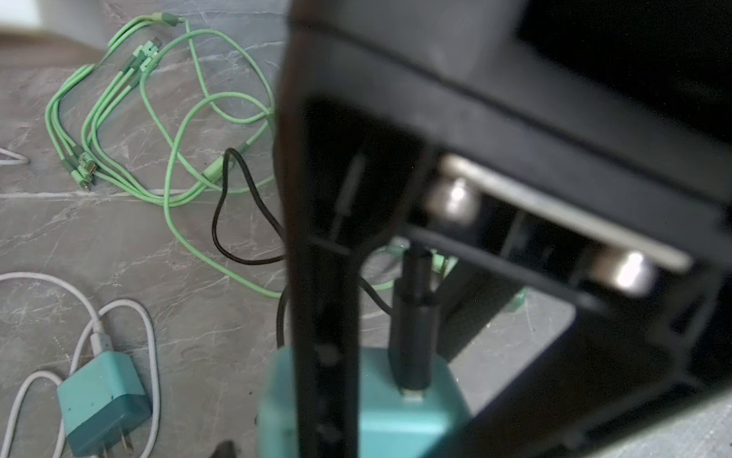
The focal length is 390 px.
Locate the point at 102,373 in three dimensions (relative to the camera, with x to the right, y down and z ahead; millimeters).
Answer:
(-163, 84, 228)

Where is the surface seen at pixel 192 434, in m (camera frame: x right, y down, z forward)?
(-0.109, 0.120, 0.234)

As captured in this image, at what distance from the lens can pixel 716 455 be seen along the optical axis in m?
0.20

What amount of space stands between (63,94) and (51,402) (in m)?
0.27

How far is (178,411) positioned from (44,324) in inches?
5.15

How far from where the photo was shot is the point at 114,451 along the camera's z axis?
0.768ft

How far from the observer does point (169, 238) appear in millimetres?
287

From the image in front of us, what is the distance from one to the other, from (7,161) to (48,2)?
15.51 inches

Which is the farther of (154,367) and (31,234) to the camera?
(31,234)

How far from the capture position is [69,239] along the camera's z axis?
0.978 ft

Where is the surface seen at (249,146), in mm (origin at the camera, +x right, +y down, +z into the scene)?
(-94, -61, 308)

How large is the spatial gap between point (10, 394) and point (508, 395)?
0.35m

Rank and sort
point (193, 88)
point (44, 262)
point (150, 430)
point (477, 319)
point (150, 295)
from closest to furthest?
point (477, 319)
point (150, 430)
point (150, 295)
point (44, 262)
point (193, 88)

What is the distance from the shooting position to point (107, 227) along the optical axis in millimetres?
298

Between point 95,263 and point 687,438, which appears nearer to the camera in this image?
point 687,438

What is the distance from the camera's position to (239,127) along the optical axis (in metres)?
0.32

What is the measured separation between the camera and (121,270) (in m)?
0.28

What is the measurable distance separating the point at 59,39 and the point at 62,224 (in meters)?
0.32

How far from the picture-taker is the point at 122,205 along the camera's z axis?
303 millimetres

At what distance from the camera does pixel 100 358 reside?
9.18 inches

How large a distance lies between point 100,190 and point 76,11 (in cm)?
30.5

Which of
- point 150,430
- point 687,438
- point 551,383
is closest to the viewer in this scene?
point 551,383
